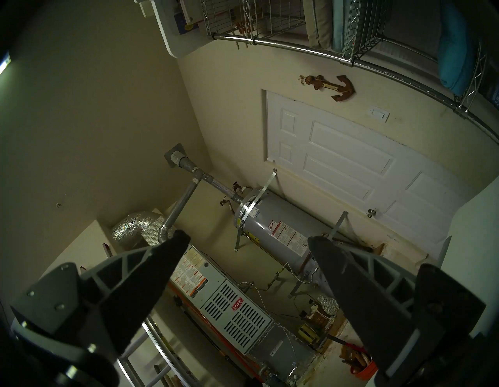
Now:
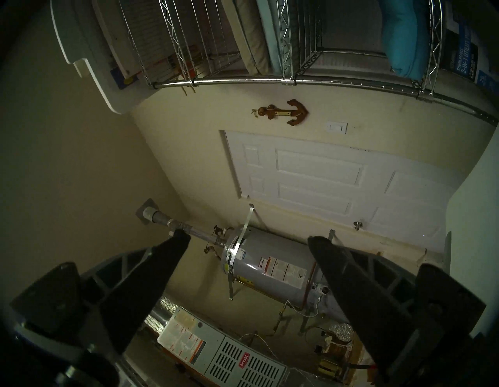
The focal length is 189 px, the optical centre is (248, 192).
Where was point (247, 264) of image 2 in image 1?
[258, 223]
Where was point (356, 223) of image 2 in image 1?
[370, 211]
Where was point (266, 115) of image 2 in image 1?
[312, 85]
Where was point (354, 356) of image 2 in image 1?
[334, 329]
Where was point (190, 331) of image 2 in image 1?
[196, 268]
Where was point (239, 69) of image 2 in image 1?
[297, 33]
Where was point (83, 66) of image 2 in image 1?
[149, 7]
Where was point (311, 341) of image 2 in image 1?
[298, 305]
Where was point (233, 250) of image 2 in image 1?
[248, 207]
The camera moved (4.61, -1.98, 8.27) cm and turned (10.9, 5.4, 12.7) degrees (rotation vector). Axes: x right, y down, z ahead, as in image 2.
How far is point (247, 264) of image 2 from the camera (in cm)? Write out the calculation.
Match in image 1: (258, 223)
Lens distortion: small
Corrected for the turn = (258, 223) rotated by (-10.9, -5.4, -12.7) degrees = (251, 260)
Disparity in x = 251 − 247 = 4 px, too small to triangulate
Depth ≈ 189.0 cm
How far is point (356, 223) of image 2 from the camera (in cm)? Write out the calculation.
Match in image 1: (370, 211)
Lens distortion: too large to triangulate
Depth ≈ 156.1 cm
